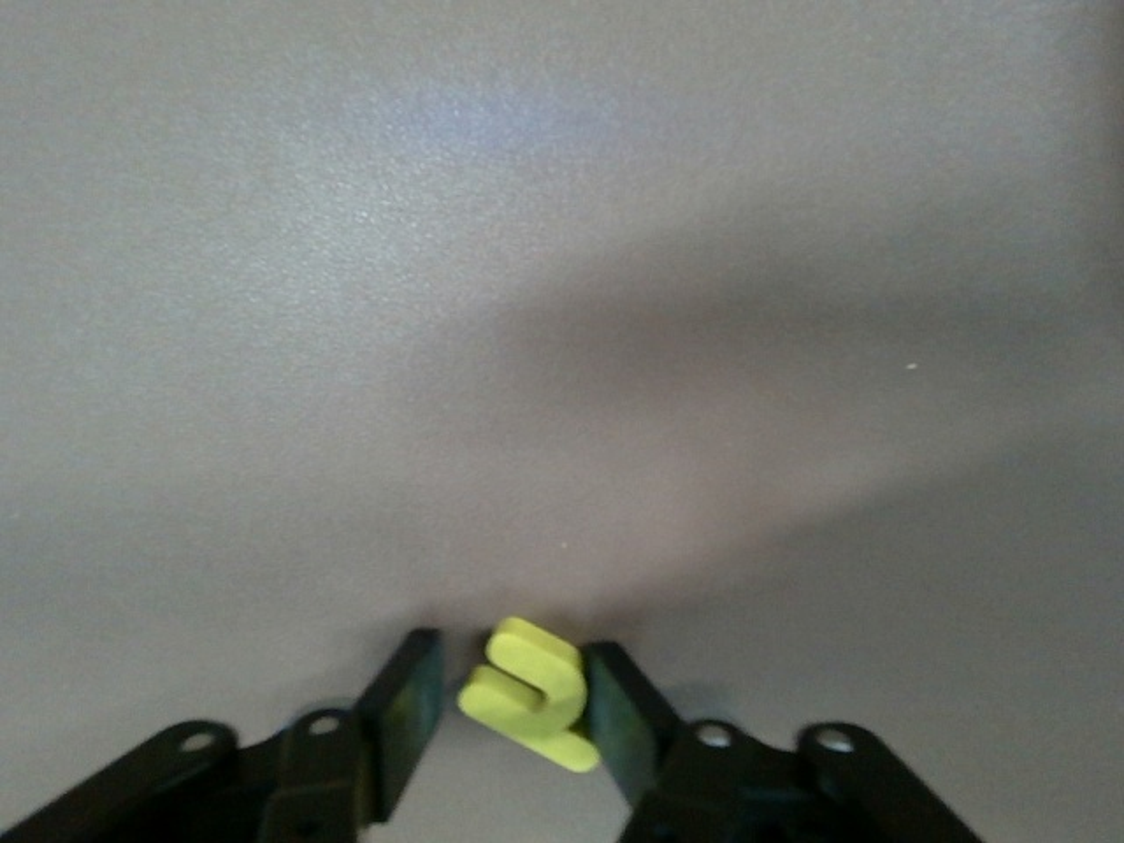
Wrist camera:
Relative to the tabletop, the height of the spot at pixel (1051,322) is 0 mm.
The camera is 136 mm above the tabletop.
